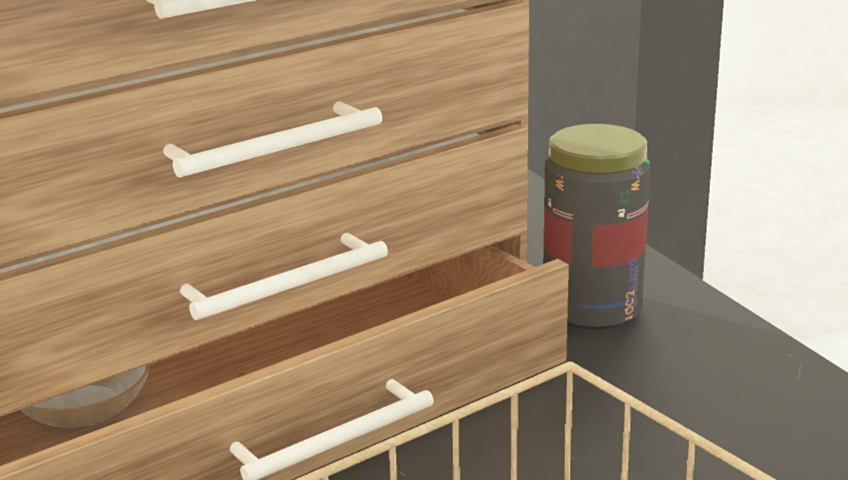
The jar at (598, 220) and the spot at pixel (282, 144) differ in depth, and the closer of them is the spot at pixel (282, 144).
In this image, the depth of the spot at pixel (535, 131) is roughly 253.1 cm.
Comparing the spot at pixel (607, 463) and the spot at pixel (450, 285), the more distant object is the spot at pixel (450, 285).
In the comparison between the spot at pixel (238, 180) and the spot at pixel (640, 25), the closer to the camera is the spot at pixel (238, 180).
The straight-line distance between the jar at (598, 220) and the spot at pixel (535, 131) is 156.3 cm.
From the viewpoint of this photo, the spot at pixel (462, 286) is 103.9 cm away.
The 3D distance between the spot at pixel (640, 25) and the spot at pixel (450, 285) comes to 119.7 cm.
